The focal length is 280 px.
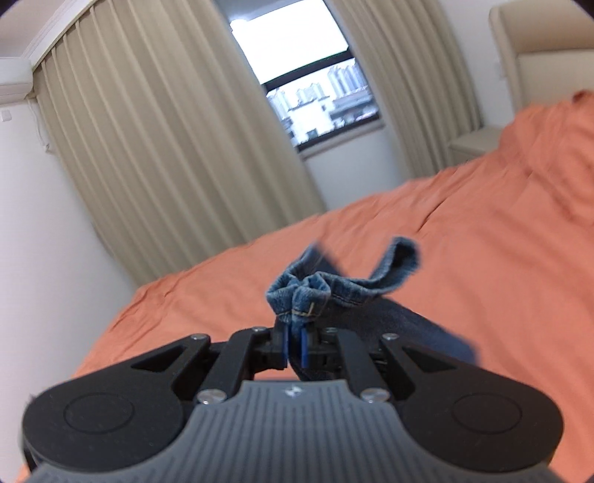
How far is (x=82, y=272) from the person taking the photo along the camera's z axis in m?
1.319

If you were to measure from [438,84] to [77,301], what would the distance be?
2.392 m

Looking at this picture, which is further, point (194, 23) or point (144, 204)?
point (144, 204)

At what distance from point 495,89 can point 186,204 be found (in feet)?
6.083

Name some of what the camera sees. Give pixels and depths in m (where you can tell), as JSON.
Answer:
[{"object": "orange cover", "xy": [463, 260], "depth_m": 0.450}, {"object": "nightstand", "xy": [475, 143], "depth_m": 1.128}, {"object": "beige headboard", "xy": [538, 44]}, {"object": "window", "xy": [316, 81]}]

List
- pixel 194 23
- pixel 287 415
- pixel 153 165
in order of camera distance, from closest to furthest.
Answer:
pixel 287 415 < pixel 194 23 < pixel 153 165

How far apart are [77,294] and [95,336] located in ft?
0.898

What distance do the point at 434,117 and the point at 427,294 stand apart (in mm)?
1267

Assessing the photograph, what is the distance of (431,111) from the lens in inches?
49.33

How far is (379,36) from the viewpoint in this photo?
1.083 meters

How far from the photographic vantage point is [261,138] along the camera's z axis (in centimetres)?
132.2

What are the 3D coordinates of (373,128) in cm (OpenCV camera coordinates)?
(42.2, -69.3, 144.2)

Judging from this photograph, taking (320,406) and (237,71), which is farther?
(237,71)

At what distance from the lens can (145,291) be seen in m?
1.048

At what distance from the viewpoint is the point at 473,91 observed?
1.216 meters

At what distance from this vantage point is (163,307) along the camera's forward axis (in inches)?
33.27

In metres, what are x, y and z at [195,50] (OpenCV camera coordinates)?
(-0.549, -1.046, 1.101)

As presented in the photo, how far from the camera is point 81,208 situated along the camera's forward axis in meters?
1.448
